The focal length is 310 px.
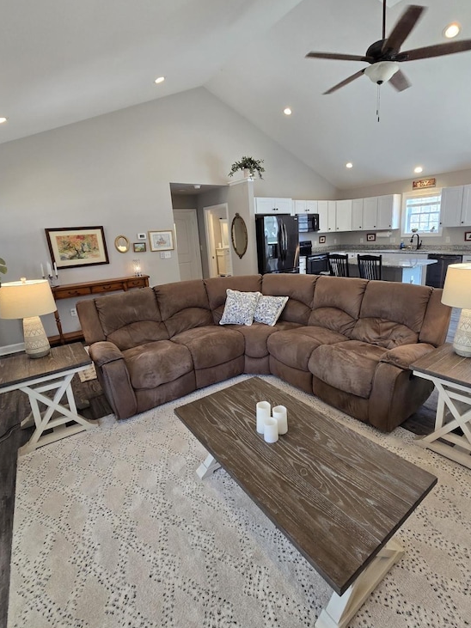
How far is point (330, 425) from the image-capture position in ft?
5.54

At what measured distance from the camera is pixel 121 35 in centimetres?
229

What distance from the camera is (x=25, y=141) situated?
413 cm

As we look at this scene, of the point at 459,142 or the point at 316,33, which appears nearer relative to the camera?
the point at 316,33

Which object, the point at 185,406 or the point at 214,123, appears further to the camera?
the point at 214,123

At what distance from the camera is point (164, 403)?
285 centimetres

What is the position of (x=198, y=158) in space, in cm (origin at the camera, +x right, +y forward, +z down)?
(-66, 548, -282)

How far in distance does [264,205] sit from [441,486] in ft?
16.4

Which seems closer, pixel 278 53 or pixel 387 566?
pixel 387 566

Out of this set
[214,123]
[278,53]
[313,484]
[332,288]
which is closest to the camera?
[313,484]

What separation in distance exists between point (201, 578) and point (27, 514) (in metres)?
1.11

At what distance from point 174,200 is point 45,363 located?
17.4 feet

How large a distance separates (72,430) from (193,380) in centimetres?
104

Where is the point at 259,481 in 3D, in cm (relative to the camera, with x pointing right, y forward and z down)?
(11, 136, 73)

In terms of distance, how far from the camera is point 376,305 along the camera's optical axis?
9.22 ft

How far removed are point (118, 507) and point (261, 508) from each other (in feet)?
3.38

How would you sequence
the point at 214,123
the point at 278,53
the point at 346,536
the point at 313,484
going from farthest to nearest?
the point at 214,123, the point at 278,53, the point at 313,484, the point at 346,536

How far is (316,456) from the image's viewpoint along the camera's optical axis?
148 cm

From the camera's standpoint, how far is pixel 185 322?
3.44 meters

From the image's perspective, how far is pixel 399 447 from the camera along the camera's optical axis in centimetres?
208

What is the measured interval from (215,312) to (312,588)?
2.64m

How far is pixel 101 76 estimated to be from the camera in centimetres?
296

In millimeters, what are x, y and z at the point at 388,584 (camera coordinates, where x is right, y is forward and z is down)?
(660, 1327, 1163)
